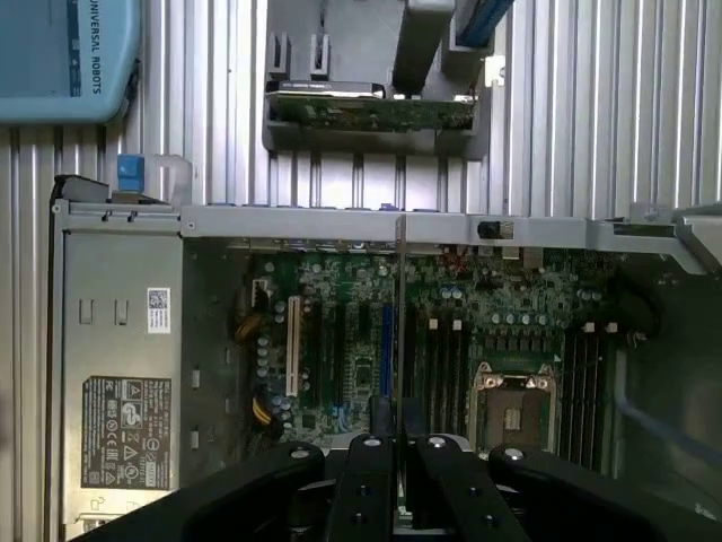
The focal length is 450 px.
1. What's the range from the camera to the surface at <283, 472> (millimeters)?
94 millimeters or so.
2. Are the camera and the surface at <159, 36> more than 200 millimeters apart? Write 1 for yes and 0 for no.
1
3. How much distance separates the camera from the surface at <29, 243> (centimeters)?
It's 40.6 centimeters away.
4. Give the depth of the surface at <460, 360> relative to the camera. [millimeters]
Somewhere near 393 millimeters.
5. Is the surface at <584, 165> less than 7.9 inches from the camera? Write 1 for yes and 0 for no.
0
